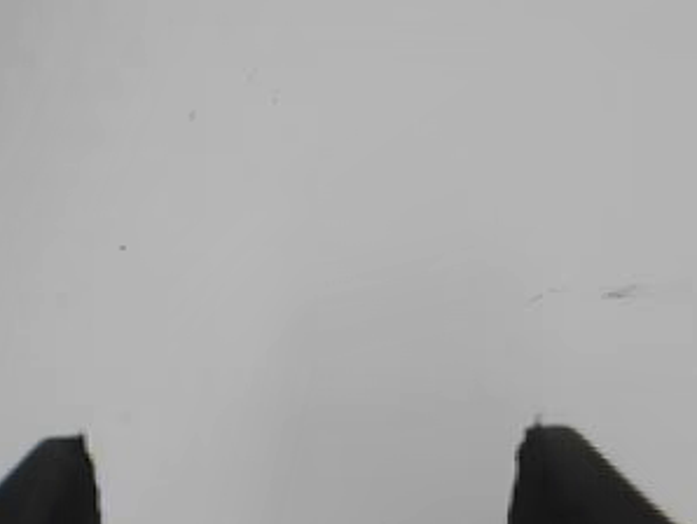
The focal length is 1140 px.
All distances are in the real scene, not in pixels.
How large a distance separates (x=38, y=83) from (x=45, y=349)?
0.115 metres

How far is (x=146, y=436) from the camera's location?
36.8 centimetres

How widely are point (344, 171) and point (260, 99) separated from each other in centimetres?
4.6

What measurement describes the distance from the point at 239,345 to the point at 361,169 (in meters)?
0.084

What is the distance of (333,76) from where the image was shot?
447mm

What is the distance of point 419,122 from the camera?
17.18 inches

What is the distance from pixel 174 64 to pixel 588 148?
0.162m

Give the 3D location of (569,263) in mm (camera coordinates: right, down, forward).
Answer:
(78, 0, 406)

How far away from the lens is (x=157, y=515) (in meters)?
0.355

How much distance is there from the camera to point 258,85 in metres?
0.443

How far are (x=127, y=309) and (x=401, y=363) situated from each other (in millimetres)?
95

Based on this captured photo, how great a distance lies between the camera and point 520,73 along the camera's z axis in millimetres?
451

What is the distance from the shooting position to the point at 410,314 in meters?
0.394

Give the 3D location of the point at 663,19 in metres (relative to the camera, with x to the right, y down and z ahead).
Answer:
(0.126, -0.097, 0.467)

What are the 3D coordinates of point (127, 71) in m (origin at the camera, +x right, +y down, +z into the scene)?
(-0.086, -0.074, 0.445)

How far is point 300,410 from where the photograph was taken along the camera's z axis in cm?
37.4

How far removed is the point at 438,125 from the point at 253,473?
0.154 meters

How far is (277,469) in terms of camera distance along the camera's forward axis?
36.3cm
